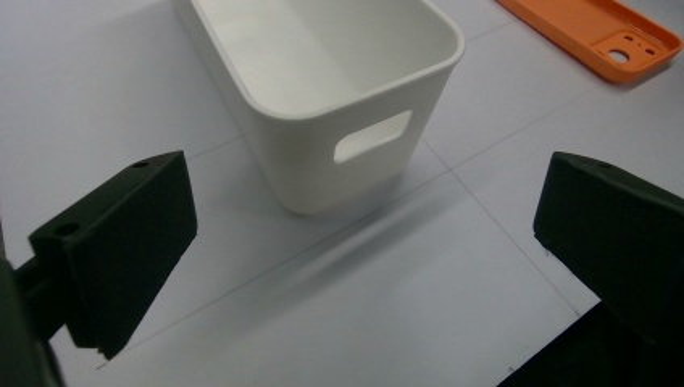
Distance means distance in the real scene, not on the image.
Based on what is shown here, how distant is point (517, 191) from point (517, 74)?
0.109 m

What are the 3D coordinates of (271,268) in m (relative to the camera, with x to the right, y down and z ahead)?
(-0.037, 0.041, 0.189)

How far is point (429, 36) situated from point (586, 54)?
0.624 ft

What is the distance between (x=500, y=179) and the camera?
224 mm

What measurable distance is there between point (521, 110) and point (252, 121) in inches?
8.05

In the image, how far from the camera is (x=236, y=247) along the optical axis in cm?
19.4

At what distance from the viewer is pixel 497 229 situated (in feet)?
0.676

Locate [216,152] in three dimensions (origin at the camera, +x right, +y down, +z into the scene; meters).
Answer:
(-0.080, -0.026, 0.226)

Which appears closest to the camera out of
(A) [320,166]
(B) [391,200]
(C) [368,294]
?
(A) [320,166]

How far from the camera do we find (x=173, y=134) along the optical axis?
0.232m

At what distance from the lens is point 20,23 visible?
0.927 ft

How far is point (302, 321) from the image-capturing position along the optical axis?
0.176 meters

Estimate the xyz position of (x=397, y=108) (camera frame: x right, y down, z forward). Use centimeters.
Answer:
(2.4, -3.5, 14.6)

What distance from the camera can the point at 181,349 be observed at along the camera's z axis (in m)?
0.167

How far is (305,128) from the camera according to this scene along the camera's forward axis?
0.417 ft

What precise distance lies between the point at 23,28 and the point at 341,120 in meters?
0.313

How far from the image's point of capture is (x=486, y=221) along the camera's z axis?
8.21 inches

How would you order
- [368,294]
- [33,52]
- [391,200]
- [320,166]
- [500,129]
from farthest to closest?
[33,52]
[500,129]
[391,200]
[368,294]
[320,166]

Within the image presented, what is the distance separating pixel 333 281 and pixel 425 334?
0.176 feet

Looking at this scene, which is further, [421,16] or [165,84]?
[165,84]

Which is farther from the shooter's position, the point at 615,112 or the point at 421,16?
the point at 615,112

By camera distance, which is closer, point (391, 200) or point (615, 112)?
point (391, 200)

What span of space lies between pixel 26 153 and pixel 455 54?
0.259m
